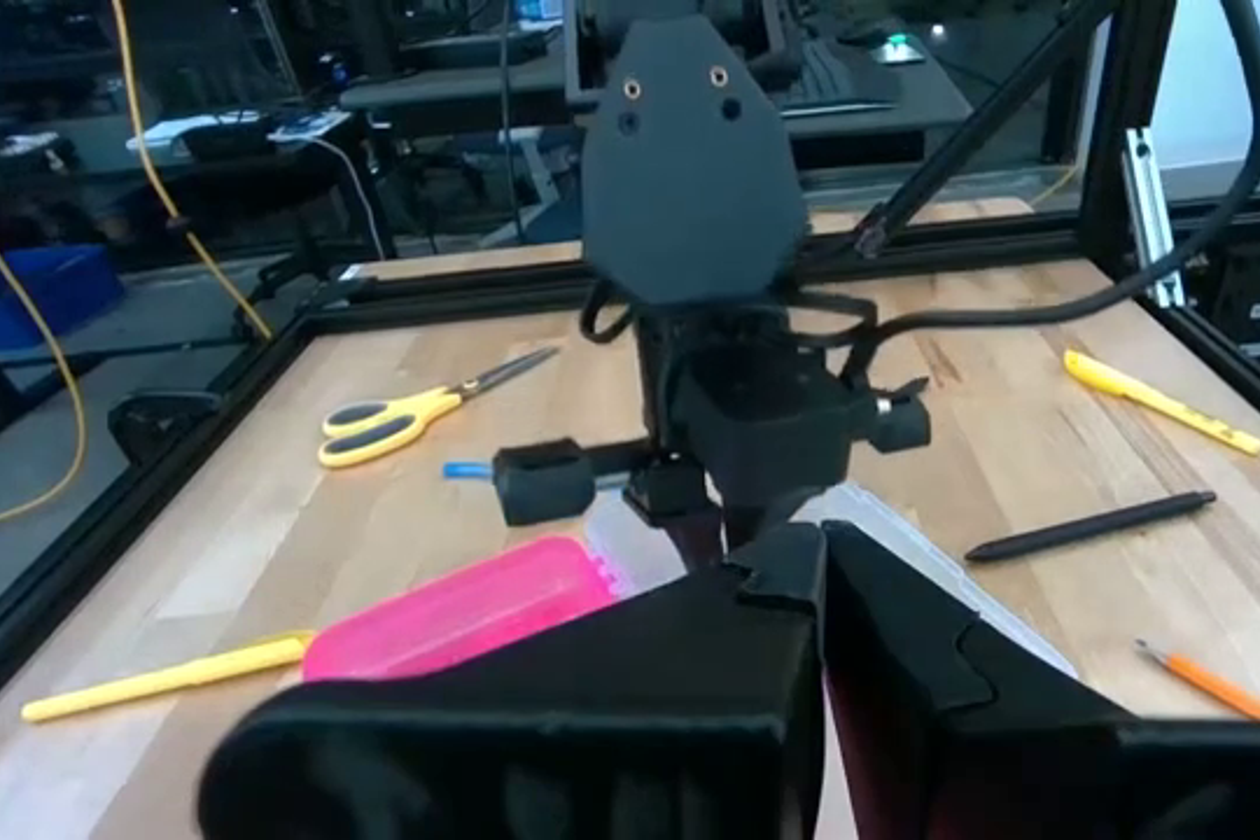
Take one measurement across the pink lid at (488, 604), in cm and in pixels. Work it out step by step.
Actual span ≈ 13.9 cm
Edges: (305, 675), (601, 561)
Span in the image = √((601 − 305)² + (675 − 561)²) = 317 px
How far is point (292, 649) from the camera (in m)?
0.368
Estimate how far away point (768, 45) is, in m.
0.248
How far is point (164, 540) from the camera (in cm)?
46.1
